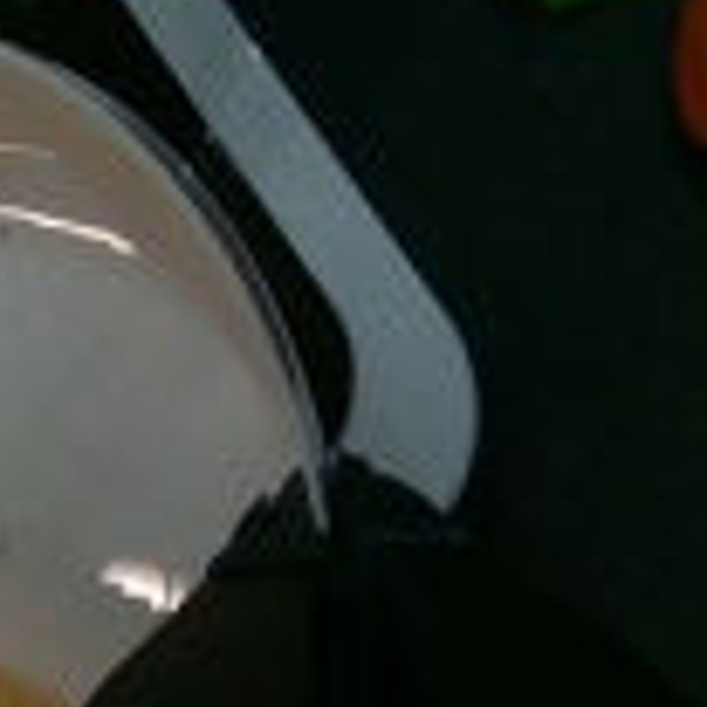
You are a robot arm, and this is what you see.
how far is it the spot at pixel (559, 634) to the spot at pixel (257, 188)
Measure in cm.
Roughly 15.3 centimeters in a straight line.
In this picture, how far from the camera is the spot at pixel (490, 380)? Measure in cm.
It's roughly 23.8 centimeters from the lens.
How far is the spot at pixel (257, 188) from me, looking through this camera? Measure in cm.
The depth is 23.6 centimeters.
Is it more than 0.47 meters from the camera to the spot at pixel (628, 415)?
No
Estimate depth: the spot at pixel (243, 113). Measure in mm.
Roughly 239 millimeters from the viewpoint.
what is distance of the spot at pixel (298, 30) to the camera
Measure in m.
About 0.251 meters.
